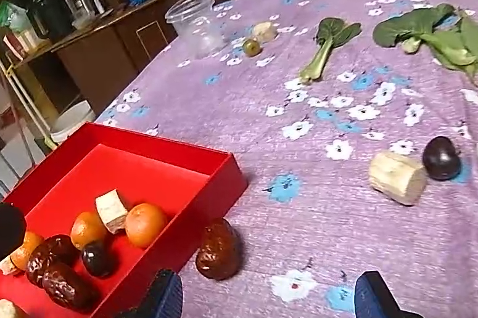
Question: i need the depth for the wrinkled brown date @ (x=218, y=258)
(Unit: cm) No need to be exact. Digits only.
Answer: 22

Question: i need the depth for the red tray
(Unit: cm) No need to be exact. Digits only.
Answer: 38

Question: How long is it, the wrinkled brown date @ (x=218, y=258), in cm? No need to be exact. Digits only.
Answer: 4

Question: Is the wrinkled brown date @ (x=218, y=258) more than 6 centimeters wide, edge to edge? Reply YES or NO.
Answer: NO

